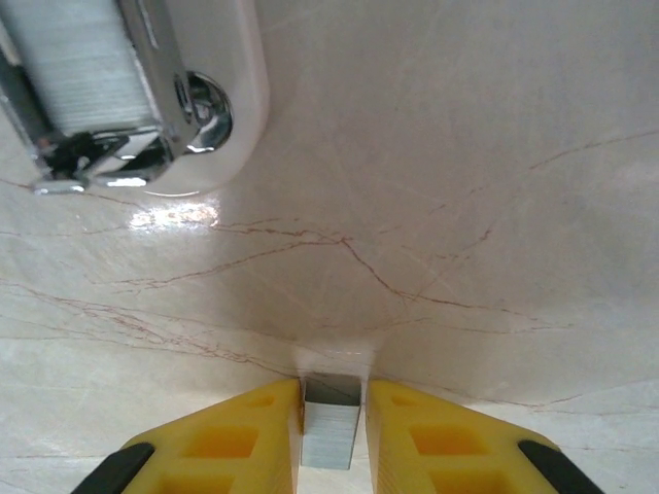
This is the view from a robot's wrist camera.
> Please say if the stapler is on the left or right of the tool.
left
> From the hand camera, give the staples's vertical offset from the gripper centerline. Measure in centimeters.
1 cm down
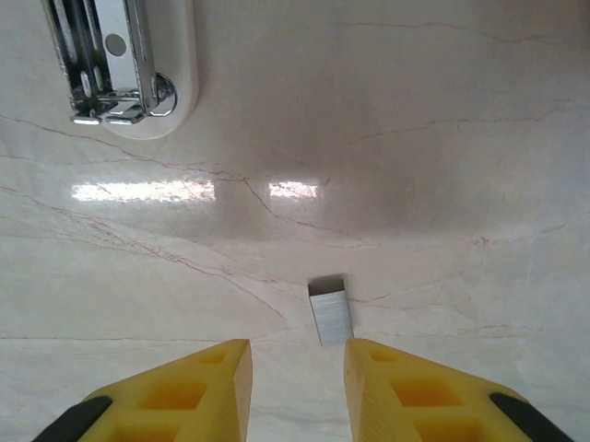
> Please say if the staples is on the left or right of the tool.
right
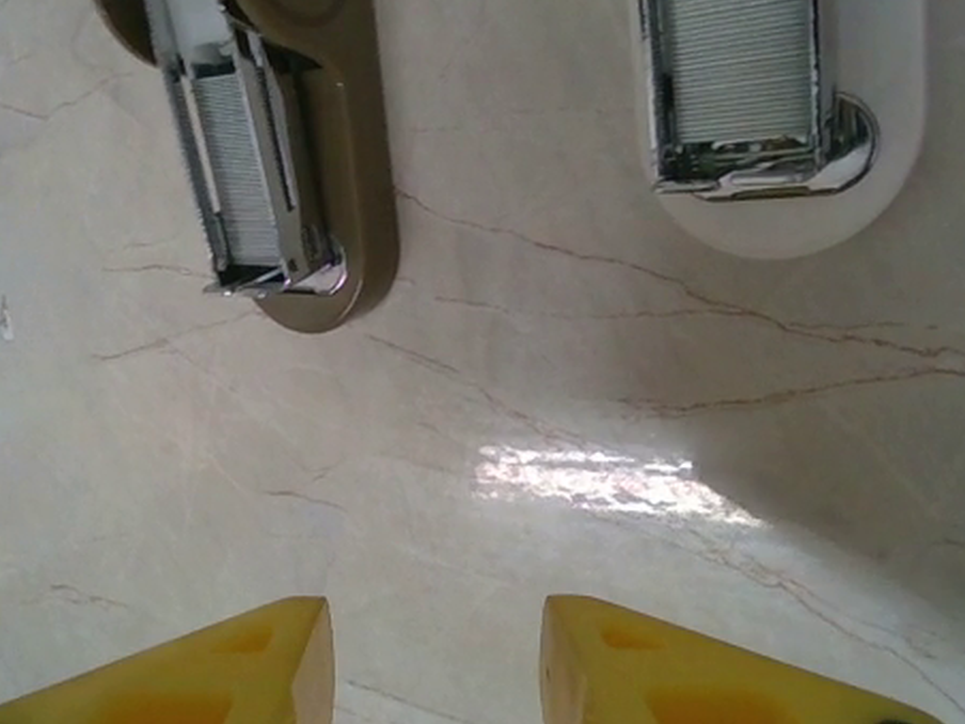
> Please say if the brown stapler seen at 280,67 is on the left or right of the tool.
left
